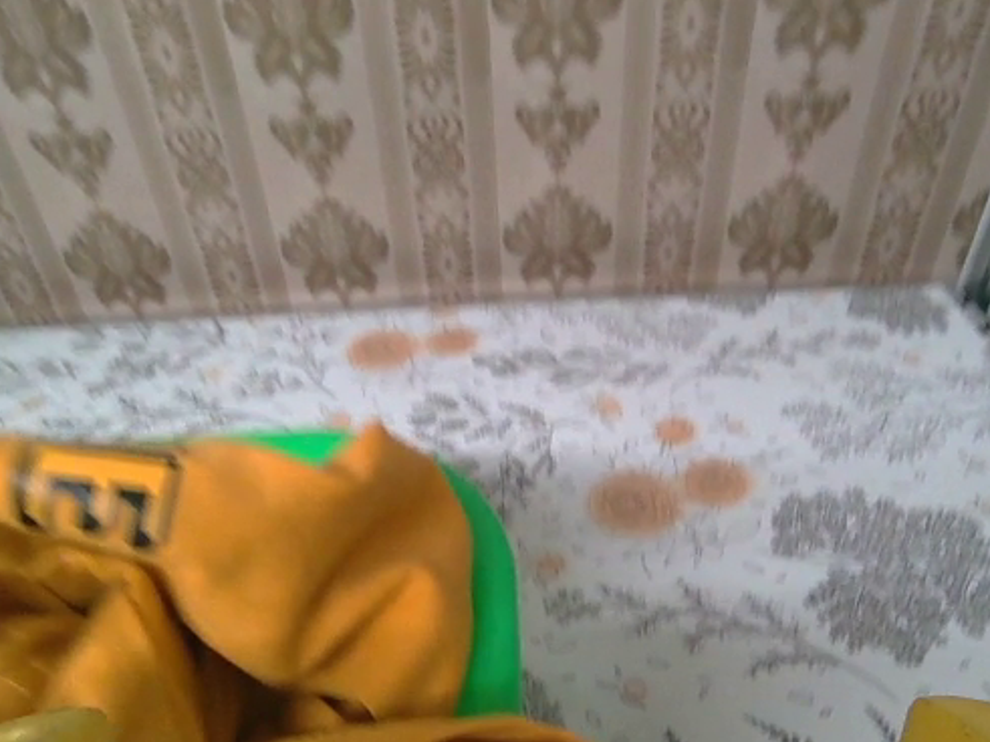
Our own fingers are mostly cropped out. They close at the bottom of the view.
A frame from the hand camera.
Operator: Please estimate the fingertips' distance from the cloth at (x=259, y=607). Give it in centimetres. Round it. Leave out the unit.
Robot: 7
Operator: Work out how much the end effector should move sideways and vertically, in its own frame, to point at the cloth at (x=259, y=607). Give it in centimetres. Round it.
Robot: 5 to the left / 2 down
